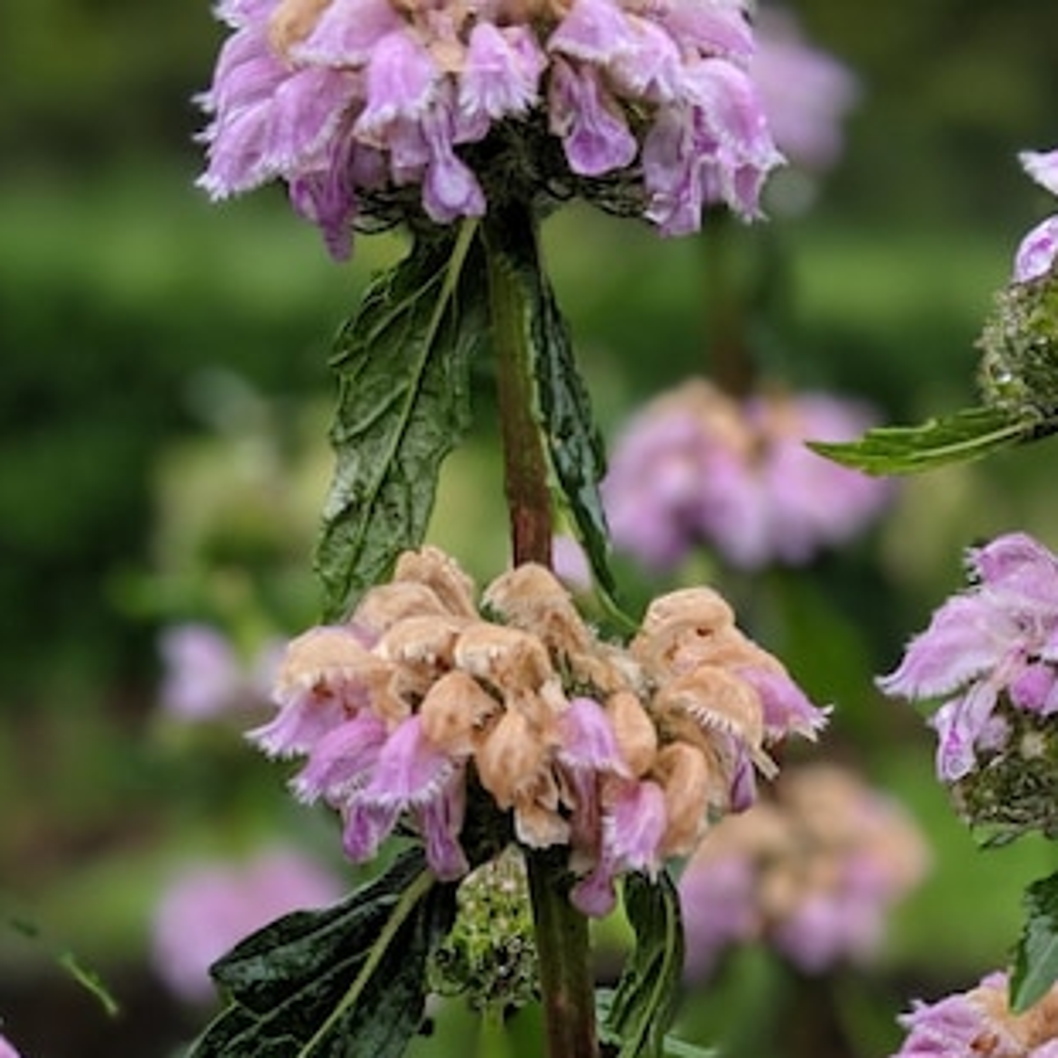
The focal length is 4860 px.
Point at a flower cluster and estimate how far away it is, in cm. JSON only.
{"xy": [529, 719], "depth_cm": 43.5}
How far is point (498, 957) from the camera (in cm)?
48.9
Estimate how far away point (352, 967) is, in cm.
45.5
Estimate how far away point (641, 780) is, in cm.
43.8
